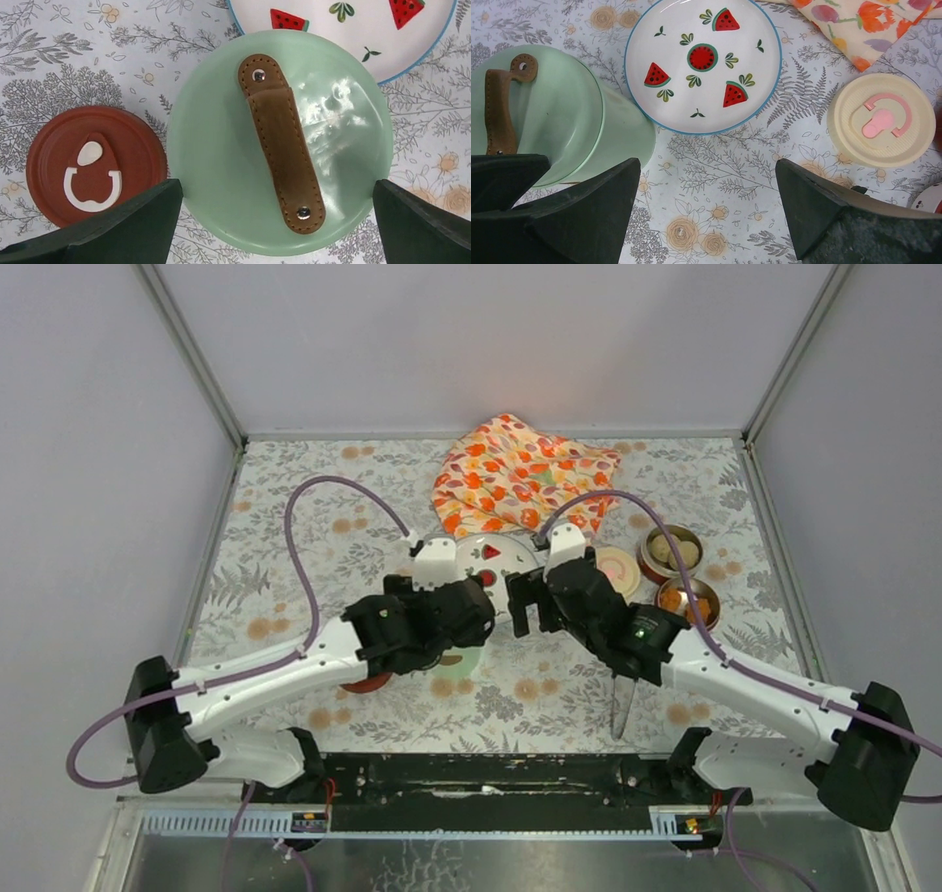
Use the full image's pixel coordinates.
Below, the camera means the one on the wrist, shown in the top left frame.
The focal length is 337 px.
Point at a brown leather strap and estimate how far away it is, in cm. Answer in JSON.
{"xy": [282, 141], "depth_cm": 13.5}
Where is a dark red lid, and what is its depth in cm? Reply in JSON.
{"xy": [95, 166], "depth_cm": 28.4}
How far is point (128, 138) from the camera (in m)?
0.287
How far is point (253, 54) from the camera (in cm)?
14.5
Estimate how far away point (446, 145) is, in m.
0.317
